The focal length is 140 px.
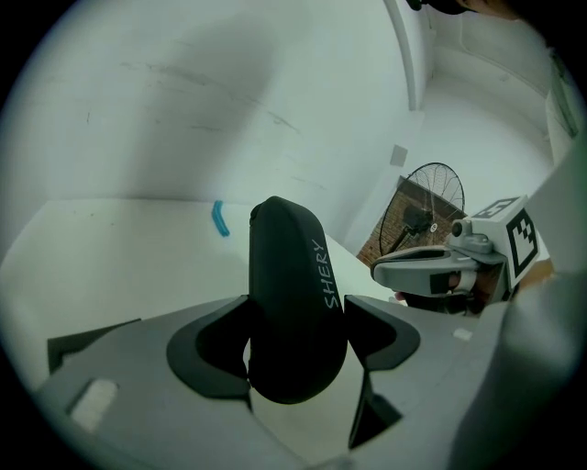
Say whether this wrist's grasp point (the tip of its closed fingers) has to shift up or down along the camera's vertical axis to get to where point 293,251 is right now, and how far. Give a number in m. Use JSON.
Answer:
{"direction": "up", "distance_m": 0.039}

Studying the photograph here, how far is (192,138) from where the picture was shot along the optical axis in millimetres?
223

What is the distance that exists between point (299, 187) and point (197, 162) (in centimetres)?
38.5

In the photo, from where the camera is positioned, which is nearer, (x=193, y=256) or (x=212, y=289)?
(x=212, y=289)

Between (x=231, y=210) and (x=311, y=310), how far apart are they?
34.1cm

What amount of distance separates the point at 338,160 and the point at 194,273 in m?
0.732

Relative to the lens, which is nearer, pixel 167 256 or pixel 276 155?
pixel 167 256

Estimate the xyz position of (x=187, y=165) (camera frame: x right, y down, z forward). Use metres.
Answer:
(-0.243, -0.156, 0.249)

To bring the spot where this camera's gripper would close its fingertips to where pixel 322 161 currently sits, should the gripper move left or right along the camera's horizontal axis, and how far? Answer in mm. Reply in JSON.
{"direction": "right", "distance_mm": 112}

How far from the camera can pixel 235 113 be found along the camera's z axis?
250mm

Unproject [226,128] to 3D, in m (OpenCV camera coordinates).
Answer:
(-0.162, -0.248, 0.260)

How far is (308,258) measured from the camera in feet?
0.343

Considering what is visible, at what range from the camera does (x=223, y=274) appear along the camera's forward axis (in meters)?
0.188

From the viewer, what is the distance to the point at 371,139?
0.726 meters

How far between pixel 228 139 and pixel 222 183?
11.2 centimetres

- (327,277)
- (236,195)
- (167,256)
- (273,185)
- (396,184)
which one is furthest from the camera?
(396,184)

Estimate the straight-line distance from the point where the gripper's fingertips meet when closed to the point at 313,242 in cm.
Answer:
4.7

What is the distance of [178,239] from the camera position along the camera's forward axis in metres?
0.192

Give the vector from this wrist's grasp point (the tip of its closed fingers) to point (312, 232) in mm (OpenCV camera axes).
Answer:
(7, -55, 8)

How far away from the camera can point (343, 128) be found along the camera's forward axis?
51.5cm

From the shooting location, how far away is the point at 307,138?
434mm

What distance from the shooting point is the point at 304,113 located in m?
0.364

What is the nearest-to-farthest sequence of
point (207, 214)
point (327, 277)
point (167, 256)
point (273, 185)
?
point (327, 277), point (167, 256), point (207, 214), point (273, 185)

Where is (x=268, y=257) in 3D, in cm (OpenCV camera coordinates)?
(-2.2, 1.9, 11.0)

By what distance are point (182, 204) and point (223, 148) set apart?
0.167 meters

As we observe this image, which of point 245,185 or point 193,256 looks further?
point 245,185

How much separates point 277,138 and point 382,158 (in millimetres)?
1123
